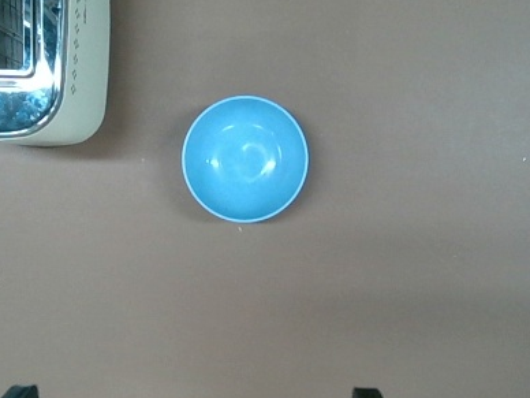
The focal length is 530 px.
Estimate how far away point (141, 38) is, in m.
0.607
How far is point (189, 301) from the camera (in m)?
0.640
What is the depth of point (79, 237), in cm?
63.2
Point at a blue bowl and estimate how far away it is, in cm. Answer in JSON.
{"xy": [246, 151], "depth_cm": 60.3}
